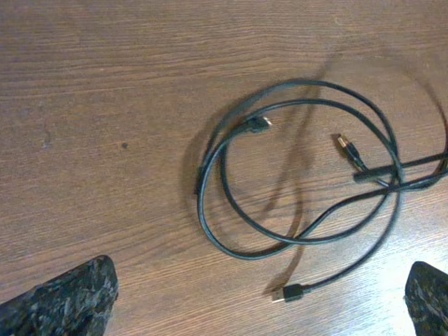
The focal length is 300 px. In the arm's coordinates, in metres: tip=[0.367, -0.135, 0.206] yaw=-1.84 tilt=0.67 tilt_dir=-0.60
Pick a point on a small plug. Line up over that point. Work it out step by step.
Small plug: pixel (288, 294)
Spot straight below the gripper: (211, 238)
Gap right in the picture ≈ 0.082 m
Gap up in the picture ≈ -0.057 m
Picture right, in the arm's axes = (cos(yaw), sin(yaw)) = (cos(-1.84), sin(-1.84)) = (-0.266, -0.964)
Picture up, in the arm's axes = (-sin(yaw), cos(yaw)) = (0.964, -0.266)
Move = gap right * picture right + gap up * picture up = 0.082 * (-0.266, -0.964) + (-0.057) * (0.964, -0.266) = (-0.077, -0.064) m
Goal = tip + move = (0.367, -0.135) + (-0.077, -0.064) = (0.290, -0.199) m
Distance to move = sqrt((-0.077)^2 + (-0.064)^2) = 0.100 m
Lined up to begin with (within 0.02 m)? 0.100 >= 0.02, so no
